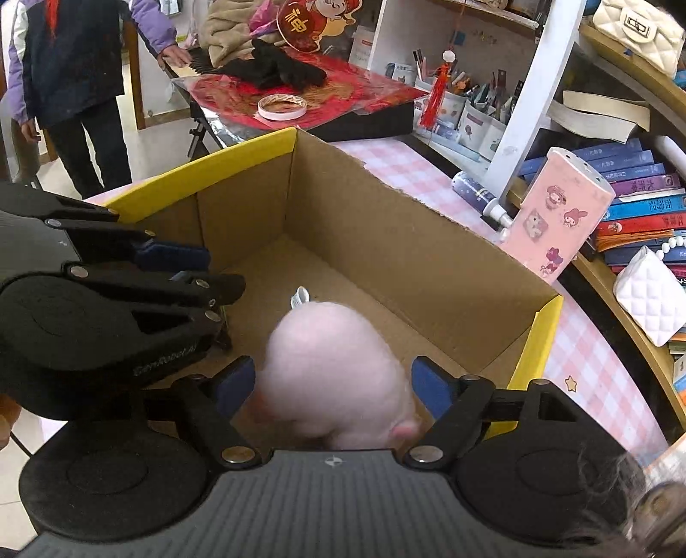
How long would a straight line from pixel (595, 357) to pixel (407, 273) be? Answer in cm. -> ~30.2 cm
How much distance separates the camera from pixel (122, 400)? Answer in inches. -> ~2.9 in
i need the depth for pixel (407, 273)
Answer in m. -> ~0.253 m
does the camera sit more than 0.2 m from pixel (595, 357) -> yep
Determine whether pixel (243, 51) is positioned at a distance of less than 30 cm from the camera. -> nope
